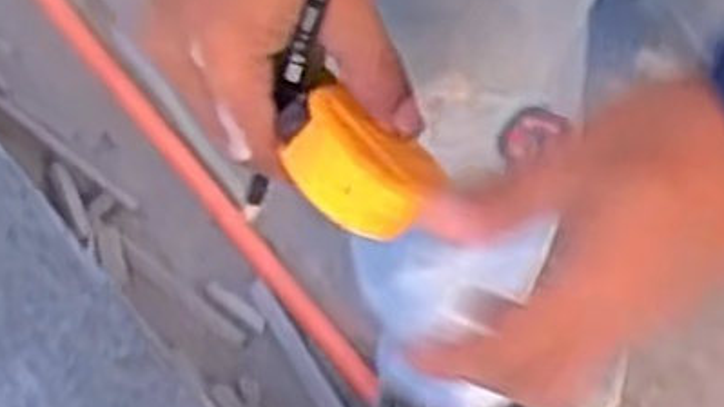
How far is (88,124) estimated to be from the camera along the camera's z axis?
4.251ft

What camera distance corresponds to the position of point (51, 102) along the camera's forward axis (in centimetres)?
130.0

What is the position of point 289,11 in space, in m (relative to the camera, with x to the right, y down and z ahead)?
(-0.025, -0.066, 0.489)

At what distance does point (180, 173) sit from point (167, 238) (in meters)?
0.059

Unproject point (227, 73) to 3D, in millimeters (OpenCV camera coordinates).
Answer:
(-46, -44, 486)

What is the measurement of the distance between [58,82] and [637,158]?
96.6 cm

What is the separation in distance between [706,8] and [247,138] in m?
0.333

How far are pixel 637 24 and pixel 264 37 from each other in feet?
1.266

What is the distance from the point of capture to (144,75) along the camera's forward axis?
130.0cm

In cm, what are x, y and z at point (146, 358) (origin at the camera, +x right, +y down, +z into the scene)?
(-13.4, 9.7, 88.4)

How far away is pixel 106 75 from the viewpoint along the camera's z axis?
1310 millimetres

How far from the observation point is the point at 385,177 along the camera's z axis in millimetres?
481

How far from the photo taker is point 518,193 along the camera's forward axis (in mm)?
453

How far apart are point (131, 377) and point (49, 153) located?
0.439 m

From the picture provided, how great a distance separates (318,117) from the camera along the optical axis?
1.588 feet

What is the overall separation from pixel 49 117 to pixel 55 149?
1.46 inches

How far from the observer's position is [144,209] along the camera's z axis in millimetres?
1245

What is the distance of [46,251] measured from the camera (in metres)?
0.934
